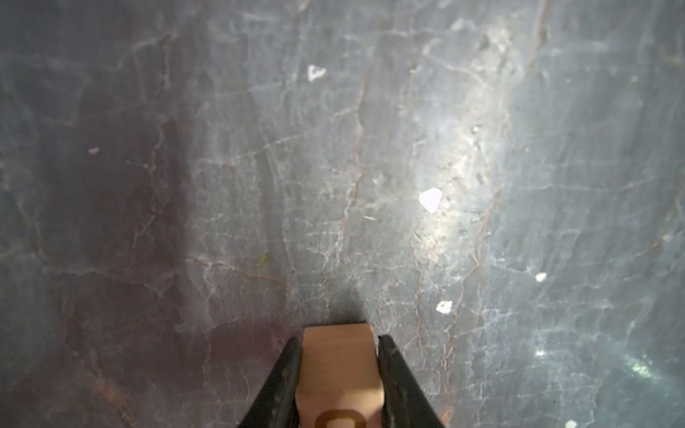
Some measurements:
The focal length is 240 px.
Operator: From fingertips to the light-wood letter block at pixel (339,366), what's the distance in millimeters?
Robot: about 11 mm
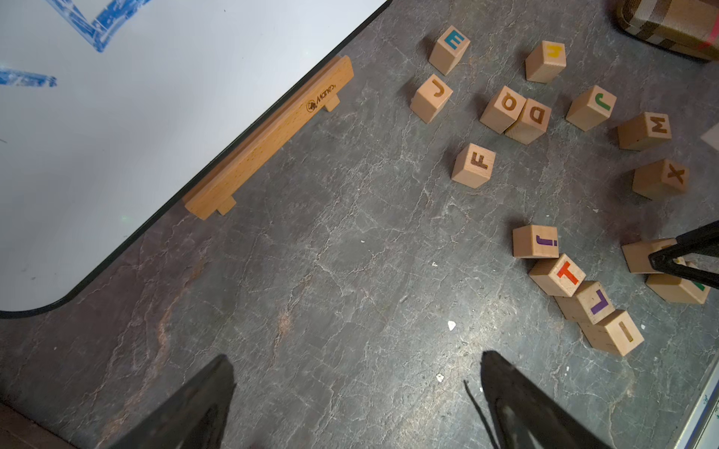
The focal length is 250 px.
Operator: From fingertips to the whiteboard at pixel (116,137), what's the distance in millimeters?
Robot: about 198 mm
